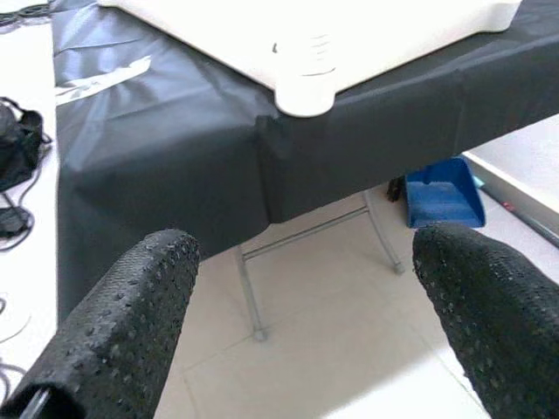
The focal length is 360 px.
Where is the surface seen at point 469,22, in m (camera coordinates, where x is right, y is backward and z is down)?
(0.204, -0.386, -0.203)

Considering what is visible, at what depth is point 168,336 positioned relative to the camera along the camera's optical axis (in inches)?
3.03

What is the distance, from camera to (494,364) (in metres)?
0.070

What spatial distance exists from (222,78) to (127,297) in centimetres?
34.4

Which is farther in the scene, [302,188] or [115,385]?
[302,188]

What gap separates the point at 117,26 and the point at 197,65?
0.210 meters

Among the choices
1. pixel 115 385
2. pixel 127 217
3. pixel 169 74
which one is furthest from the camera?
pixel 169 74

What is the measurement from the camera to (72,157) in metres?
0.277

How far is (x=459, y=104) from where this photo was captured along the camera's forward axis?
38.4 centimetres

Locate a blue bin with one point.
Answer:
(441, 193)

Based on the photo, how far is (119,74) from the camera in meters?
0.388

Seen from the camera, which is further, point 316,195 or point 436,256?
point 316,195

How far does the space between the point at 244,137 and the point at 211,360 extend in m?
0.760

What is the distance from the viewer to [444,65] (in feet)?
1.223

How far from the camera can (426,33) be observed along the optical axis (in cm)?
36.8

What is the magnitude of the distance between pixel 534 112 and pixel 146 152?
458 millimetres

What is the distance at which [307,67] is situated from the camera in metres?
0.281

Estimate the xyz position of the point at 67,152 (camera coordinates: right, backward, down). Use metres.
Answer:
(-0.171, -0.282, -0.045)
